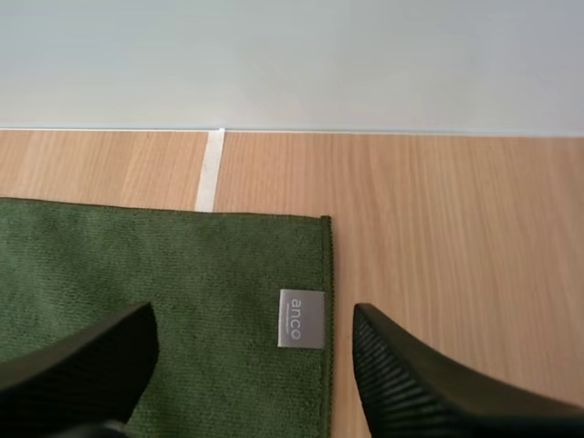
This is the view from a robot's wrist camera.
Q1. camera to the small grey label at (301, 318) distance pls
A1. 201 mm

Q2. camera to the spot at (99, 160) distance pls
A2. 252 mm

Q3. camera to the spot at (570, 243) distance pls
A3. 202 mm

